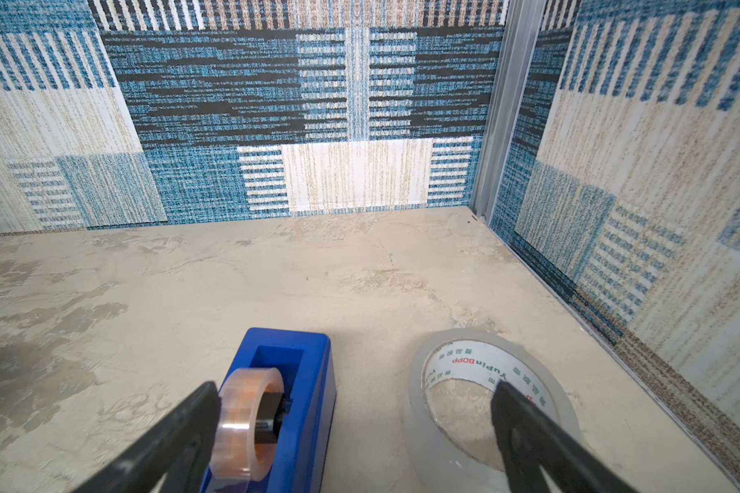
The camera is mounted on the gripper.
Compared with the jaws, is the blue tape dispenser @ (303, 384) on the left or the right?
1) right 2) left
2)
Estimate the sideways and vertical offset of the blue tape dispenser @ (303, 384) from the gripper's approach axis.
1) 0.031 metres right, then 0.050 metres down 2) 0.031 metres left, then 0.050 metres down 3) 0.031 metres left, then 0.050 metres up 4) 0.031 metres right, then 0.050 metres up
2)
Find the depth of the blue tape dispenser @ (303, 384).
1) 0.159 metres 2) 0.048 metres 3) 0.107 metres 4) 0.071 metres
1)
